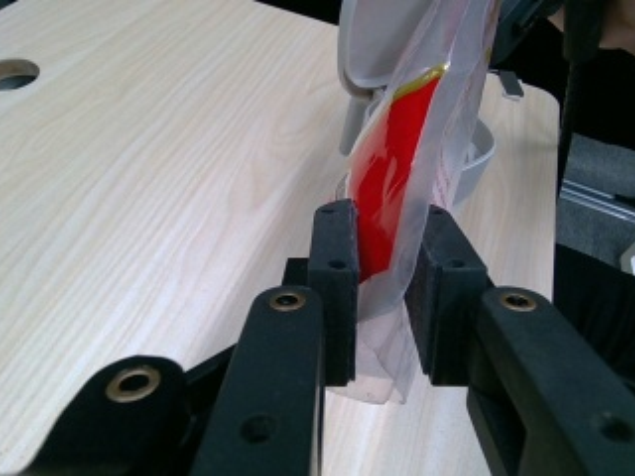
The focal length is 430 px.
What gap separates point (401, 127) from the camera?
0.319ft

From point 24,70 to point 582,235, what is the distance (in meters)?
1.253

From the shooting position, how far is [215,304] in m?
0.295

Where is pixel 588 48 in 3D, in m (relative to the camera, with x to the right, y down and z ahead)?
(0.188, -0.132, 0.283)

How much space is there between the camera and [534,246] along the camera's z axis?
0.345 m

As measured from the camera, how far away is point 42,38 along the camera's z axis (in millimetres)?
454

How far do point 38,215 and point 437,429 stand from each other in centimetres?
31.4

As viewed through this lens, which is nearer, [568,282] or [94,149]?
[94,149]

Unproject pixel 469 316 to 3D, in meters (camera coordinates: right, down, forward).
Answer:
(0.029, 0.015, 0.081)

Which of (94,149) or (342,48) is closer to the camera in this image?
(342,48)

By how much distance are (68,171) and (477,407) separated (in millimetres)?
367

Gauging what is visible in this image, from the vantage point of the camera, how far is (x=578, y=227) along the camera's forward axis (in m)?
1.159

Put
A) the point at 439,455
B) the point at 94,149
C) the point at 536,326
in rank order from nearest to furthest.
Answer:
the point at 536,326
the point at 439,455
the point at 94,149

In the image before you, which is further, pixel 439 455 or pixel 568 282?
pixel 568 282

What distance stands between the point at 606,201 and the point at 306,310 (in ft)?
4.740

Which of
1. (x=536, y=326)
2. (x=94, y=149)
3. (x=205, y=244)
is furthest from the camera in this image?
(x=94, y=149)

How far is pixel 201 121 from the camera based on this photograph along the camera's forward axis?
40.1 cm

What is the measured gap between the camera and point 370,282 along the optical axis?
9.9 cm

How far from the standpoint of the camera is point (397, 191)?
95mm

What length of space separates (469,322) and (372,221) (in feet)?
0.109

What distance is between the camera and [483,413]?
0.071m

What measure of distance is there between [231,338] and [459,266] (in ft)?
0.735

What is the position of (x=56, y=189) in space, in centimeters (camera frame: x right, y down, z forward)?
(-19.8, -3.7, 34.2)
